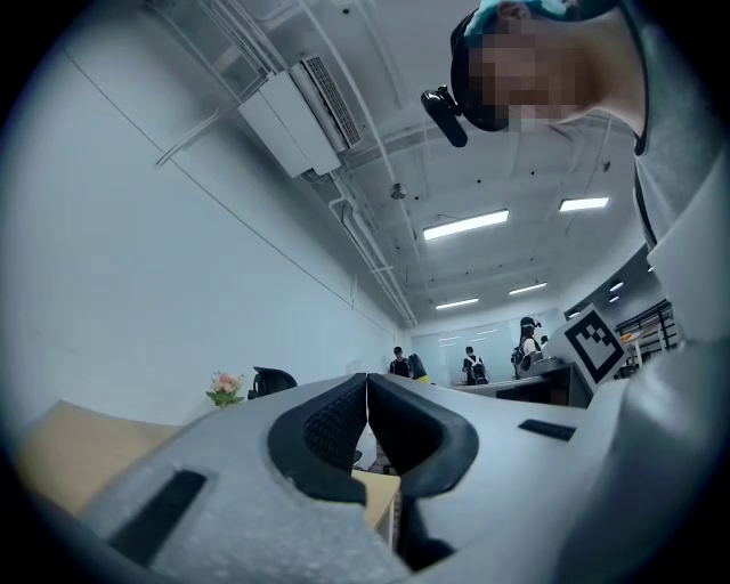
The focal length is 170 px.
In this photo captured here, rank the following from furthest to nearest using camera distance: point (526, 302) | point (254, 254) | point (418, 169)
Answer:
point (526, 302) > point (418, 169) > point (254, 254)

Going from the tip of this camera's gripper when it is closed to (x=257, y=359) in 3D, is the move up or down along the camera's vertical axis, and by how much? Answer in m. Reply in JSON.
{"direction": "down", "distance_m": 0.439}

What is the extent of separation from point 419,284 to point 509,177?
11.867 ft

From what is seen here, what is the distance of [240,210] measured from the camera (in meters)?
1.101

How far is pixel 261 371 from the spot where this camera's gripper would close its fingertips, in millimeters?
913

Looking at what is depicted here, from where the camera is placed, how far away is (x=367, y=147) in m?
1.556

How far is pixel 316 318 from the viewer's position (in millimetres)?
1782

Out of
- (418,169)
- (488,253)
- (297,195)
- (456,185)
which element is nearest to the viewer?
(297,195)

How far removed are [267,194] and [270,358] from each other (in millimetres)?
1475

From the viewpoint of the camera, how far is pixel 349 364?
6.897ft

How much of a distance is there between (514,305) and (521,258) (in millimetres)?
1559

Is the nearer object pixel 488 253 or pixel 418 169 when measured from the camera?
pixel 418 169

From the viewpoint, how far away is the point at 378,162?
6.619 ft

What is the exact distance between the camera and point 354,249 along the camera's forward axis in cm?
320.3

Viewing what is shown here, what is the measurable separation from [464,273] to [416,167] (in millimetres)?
3559

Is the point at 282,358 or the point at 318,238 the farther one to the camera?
the point at 318,238

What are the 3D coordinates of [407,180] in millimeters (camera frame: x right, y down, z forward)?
(619, -1621, 2264)

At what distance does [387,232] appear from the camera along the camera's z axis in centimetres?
330.6

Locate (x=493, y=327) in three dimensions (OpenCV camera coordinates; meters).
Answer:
(3.908, 1.174, 4.515)

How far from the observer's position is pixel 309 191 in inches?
77.16

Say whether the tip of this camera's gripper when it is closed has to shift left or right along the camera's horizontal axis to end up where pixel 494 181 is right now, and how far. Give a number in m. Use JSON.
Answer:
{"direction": "right", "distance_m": 2.066}

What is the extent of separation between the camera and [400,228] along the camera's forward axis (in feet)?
10.576

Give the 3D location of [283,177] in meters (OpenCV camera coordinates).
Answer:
(-0.937, -1.281, 1.639)

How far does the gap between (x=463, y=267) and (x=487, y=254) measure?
2.393ft

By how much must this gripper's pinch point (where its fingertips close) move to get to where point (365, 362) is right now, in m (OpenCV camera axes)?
(-0.015, 1.121, 2.549)

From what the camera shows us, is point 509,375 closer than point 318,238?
No

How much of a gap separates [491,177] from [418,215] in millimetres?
1375
